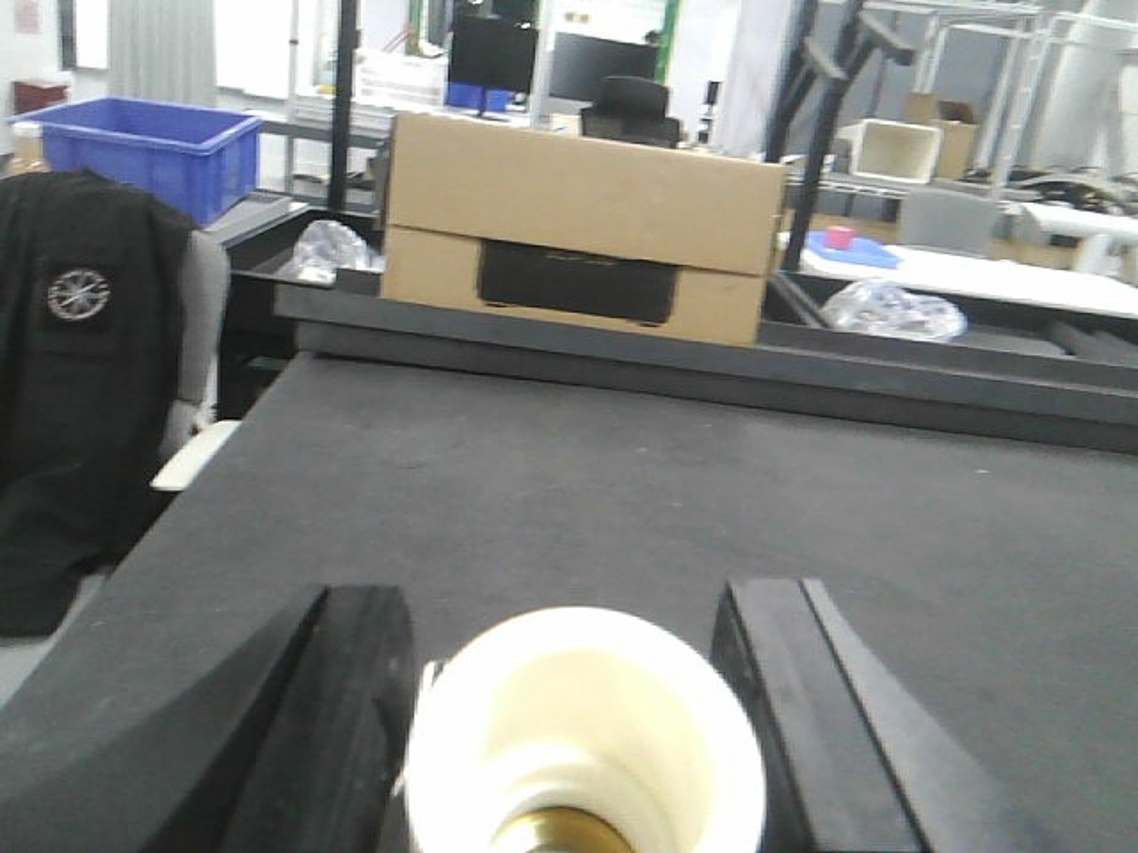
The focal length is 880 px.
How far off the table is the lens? The camera is at 370 mm.
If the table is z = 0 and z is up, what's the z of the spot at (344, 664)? It's 308 mm up.
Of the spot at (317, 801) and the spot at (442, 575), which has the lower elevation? It's the spot at (442, 575).
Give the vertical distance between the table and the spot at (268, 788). Its height is 309 mm.
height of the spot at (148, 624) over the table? It's 0 mm up.
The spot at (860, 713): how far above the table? Its height is 317 mm.
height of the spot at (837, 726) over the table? It's 316 mm up.
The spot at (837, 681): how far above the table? It's 316 mm up.
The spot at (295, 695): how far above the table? It's 308 mm up.
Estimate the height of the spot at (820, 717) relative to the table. Its height is 316 mm.
